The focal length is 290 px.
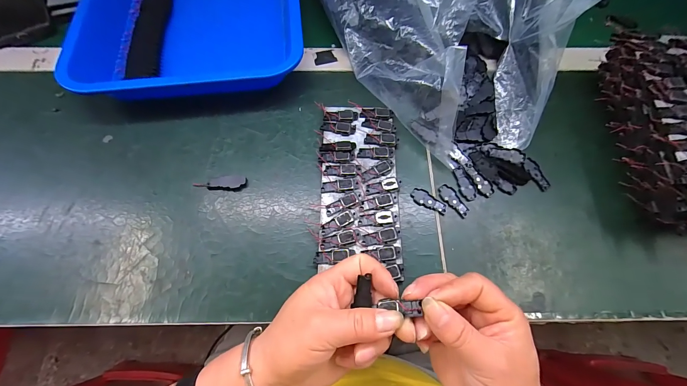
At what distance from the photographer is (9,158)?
31.7 centimetres

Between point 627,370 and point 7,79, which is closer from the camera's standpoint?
point 7,79

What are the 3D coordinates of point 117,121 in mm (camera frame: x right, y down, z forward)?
(-266, -85, 344)

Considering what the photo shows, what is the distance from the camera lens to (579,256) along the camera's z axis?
283mm

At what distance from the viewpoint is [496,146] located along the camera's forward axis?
1.061 feet

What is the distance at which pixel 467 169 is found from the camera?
0.318m

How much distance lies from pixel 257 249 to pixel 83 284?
0.157 m

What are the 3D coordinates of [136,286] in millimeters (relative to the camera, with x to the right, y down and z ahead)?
(-189, 86, 267)

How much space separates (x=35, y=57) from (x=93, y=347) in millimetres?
971

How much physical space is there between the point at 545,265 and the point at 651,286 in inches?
3.79

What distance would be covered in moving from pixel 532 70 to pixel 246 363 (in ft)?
1.270

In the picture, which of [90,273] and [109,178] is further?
[109,178]

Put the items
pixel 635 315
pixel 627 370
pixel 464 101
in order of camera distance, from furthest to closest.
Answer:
pixel 627 370 → pixel 464 101 → pixel 635 315

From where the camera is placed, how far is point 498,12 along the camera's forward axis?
0.343m

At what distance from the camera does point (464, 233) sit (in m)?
0.294

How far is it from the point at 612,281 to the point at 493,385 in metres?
0.188

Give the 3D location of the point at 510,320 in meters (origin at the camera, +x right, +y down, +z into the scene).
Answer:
(0.115, 0.088, 0.202)

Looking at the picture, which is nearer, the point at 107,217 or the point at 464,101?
the point at 107,217

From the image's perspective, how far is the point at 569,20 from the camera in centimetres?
28.9

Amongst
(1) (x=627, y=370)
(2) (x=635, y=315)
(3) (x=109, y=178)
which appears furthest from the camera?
(1) (x=627, y=370)

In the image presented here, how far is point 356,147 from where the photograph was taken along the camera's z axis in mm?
323

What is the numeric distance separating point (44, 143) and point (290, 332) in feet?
1.175

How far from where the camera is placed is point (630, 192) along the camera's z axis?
0.306m
